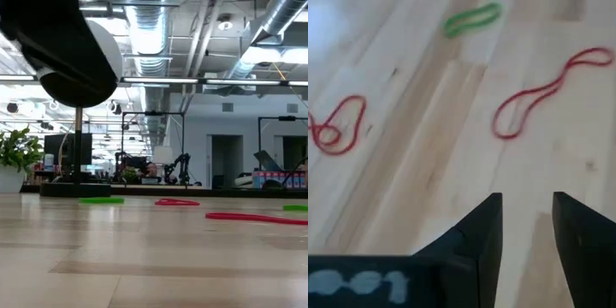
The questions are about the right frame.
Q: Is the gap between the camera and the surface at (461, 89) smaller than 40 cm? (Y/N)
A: Y
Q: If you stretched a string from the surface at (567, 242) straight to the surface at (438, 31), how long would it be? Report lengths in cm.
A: Estimated: 32.1 cm.
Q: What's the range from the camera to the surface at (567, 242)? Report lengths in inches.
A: It's about 3.3 in away.
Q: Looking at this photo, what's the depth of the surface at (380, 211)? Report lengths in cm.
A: Roughly 24.8 cm from the viewpoint.
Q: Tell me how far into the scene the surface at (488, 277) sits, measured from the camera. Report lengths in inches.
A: 2.7 in, roughly.
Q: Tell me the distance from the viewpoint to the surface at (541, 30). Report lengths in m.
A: Its depth is about 0.306 m.
